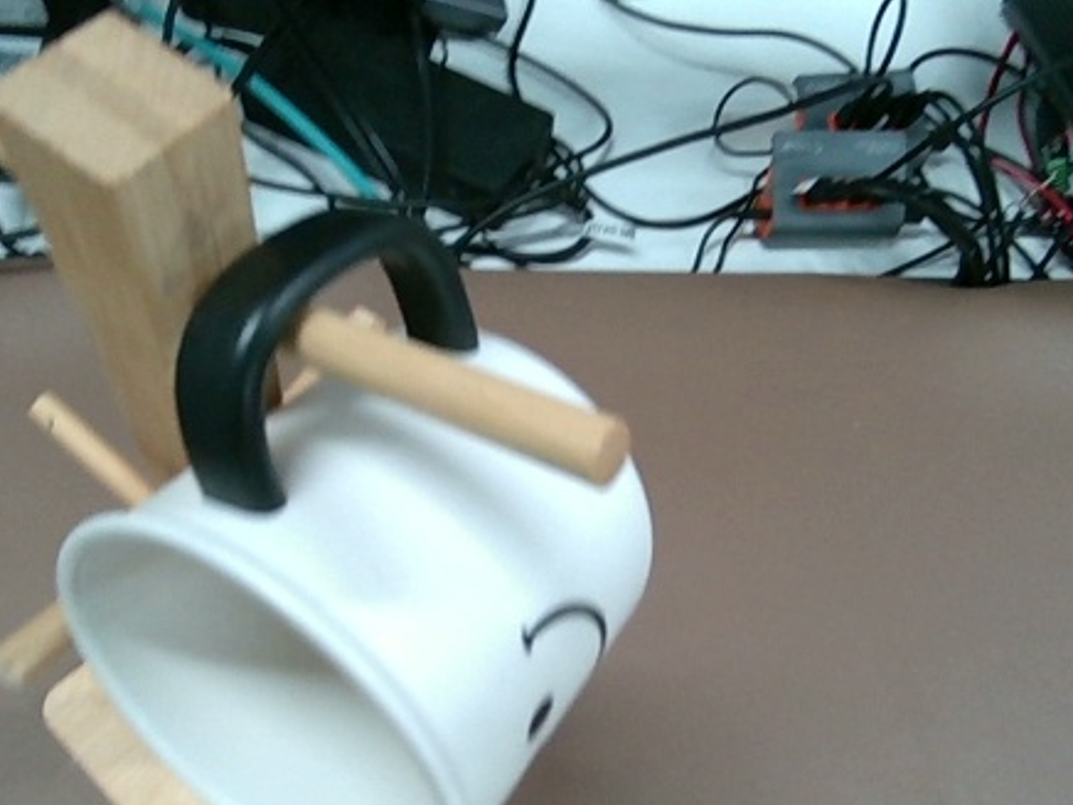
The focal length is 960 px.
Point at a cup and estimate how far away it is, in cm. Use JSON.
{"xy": [353, 619], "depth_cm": 14.6}
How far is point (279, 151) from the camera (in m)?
0.591
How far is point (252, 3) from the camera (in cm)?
61.5
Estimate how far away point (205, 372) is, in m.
0.143
